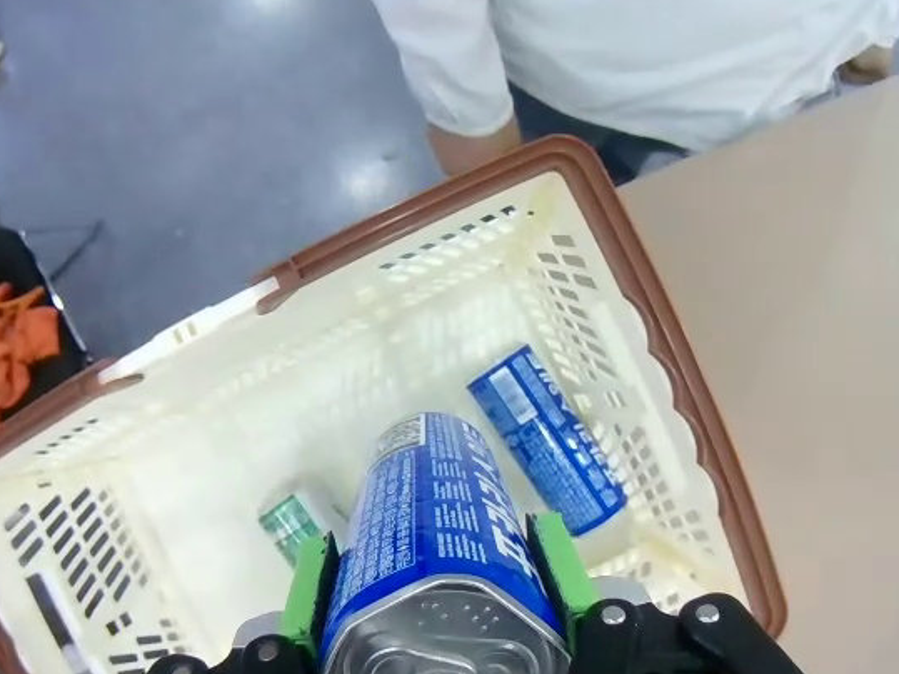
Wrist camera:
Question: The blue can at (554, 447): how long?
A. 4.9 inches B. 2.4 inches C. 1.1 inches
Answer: A

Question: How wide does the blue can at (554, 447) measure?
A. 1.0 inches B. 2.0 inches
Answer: B

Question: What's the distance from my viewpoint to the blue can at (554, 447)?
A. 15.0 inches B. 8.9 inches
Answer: A

